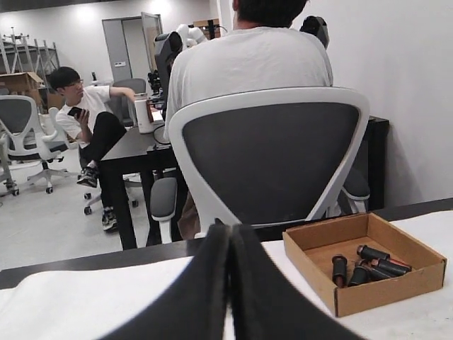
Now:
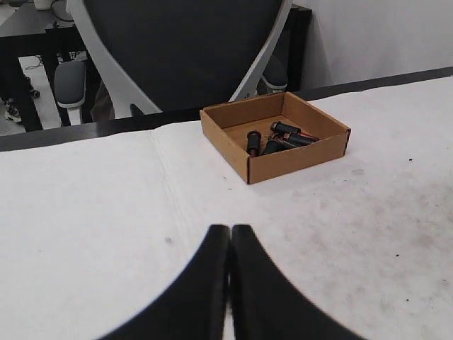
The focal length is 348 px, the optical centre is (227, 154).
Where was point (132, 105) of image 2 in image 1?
[216, 219]
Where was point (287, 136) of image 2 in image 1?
[376, 262]
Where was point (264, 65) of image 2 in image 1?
[344, 178]
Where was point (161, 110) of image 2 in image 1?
[242, 223]
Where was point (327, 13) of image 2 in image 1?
[405, 123]
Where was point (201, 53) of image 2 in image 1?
[281, 171]
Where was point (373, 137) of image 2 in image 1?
out of view
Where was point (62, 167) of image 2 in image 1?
[156, 287]
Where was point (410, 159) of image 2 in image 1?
out of view
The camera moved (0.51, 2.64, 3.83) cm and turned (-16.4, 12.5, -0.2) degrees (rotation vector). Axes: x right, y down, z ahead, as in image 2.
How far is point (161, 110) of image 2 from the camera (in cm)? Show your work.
Match in image 1: (242, 223)
Lens distortion: small
With the camera's turn undone = (242, 223) rotated by (16.4, -12.5, 0.2) degrees = (165, 122)
Disparity in y = 122 - 110 = 12 px
Pixels from centre = 122 - 154 = -32 px
Depth = (focal length × move down - pixels from centre × move ahead) / disparity = (348 × 2.64 - (-32) × 3.83) / 12 = (918.72 - (-122.56)) / 12 = 1041.28 / 12 = 86.8 cm
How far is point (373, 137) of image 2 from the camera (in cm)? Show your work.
Match in image 1: out of view, so can't triangulate
Depth by eye ≈ 51.1 cm
